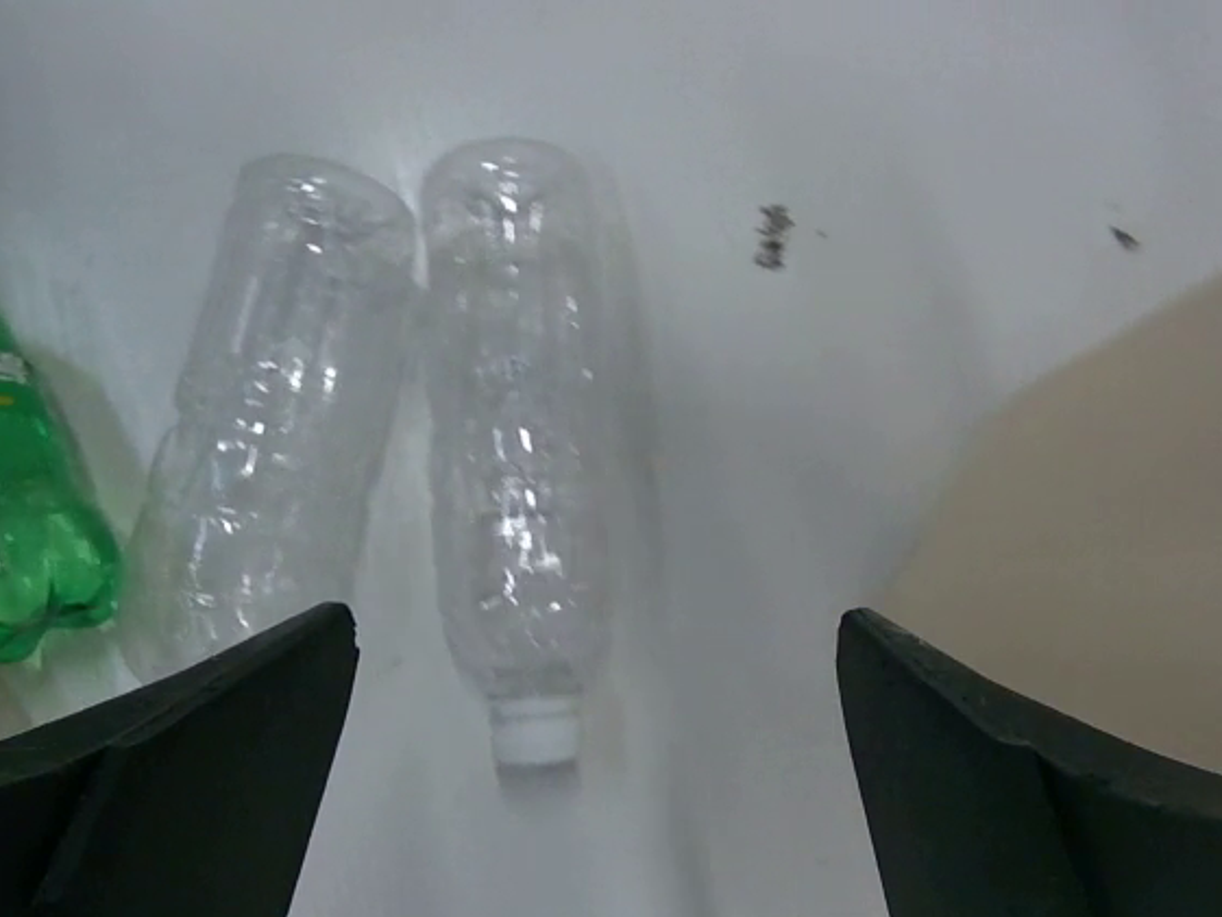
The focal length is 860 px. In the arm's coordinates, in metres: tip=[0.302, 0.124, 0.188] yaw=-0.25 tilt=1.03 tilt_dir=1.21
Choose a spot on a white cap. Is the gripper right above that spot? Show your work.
White cap: at (534, 730)
Spot straight below the gripper: (528, 638)
Offset right in the image: about -0.001 m
Offset up in the image: about -0.030 m
Image right, in the arm's axes = (cos(yaw), sin(yaw)) = (cos(-0.25), sin(-0.25)) = (0.969, -0.247)
Image up, in the arm's axes = (-sin(yaw), cos(yaw)) = (0.247, 0.969)
Move = offset right * image right + offset up * image up = -0.001 * (0.969, -0.247) + (-0.030) * (0.247, 0.969) = (-0.008, -0.029) m
Goal = tip + move = (0.302, 0.124) + (-0.008, -0.029) = (0.294, 0.095) m
Length of the move = sqrt((-0.008)^2 + (-0.029)^2) = 0.030 m
Lined up (within 0.02 m)? 0.030 >= 0.02, so no
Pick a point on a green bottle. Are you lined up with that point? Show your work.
Green bottle: at (11, 549)
Spot straight below the gripper: (528, 638)
Offset right in the image: about -0.162 m
Offset up in the image: about 0.025 m
Image right, in the arm's axes = (cos(yaw), sin(yaw)) = (cos(-0.25), sin(-0.25)) = (0.969, -0.247)
Image up, in the arm's axes = (-sin(yaw), cos(yaw)) = (0.247, 0.969)
Move = offset right * image right + offset up * image up = -0.162 * (0.969, -0.247) + 0.025 * (0.247, 0.969) = (-0.151, 0.064) m
Goal = tip + move = (0.302, 0.124) + (-0.151, 0.064) = (0.151, 0.188) m
Length of the move = sqrt((-0.151)^2 + 0.064^2) = 0.164 m
Lined up (within 0.02 m)? 0.164 >= 0.02, so no
